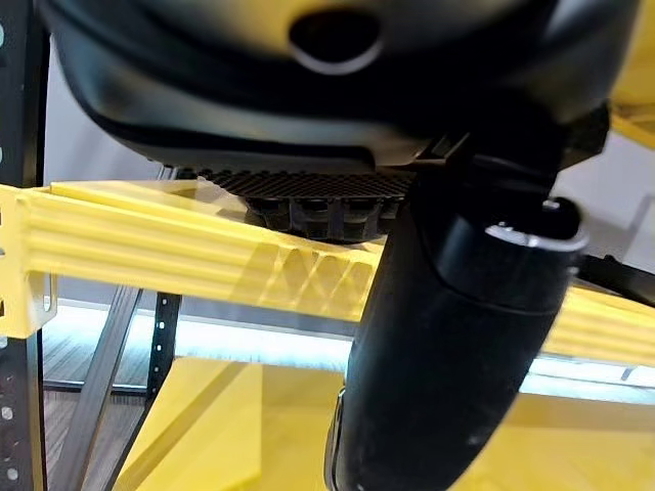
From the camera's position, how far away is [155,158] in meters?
0.06

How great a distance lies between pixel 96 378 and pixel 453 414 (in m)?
0.53

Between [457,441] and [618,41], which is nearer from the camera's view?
[618,41]

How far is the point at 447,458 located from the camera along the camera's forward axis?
0.07 m

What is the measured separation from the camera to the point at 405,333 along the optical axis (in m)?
0.06

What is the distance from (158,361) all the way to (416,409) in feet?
2.92

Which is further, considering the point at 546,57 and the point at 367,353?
the point at 367,353

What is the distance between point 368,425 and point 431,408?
0.056 ft

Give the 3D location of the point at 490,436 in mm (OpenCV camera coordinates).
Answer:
(33, 39, 68)

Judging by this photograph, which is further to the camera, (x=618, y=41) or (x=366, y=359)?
(x=366, y=359)

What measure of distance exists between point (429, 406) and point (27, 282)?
0.25 m

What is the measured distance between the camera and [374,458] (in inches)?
2.96

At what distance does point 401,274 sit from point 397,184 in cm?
2.4

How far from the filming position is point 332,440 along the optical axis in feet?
0.30

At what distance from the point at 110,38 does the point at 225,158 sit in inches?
0.91

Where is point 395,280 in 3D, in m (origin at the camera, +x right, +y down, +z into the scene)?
(0.012, 0.005, 0.067)

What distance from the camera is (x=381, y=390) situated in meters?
0.07

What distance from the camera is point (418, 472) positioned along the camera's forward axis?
73 mm

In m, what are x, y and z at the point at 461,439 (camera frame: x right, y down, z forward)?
(0.026, 0.039, 0.067)

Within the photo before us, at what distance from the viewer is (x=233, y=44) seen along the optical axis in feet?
0.14

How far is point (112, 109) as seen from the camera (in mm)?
51
